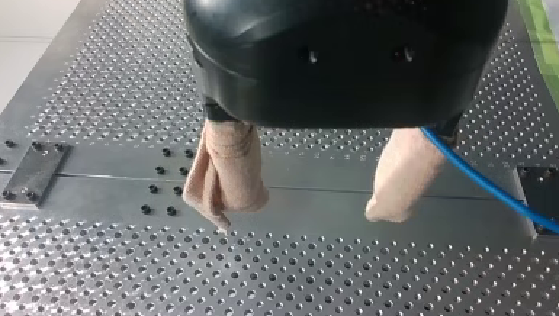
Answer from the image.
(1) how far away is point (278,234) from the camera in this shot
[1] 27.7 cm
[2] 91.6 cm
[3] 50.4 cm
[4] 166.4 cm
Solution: 3
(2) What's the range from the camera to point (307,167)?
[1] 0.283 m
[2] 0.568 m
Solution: 2
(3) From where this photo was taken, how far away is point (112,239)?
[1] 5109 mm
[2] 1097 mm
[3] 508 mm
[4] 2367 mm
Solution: 3
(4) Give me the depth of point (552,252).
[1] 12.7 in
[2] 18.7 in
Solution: 2
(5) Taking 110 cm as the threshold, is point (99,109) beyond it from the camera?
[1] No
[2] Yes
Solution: 1
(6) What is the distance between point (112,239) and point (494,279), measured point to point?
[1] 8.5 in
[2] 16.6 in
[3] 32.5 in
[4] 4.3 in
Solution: 2
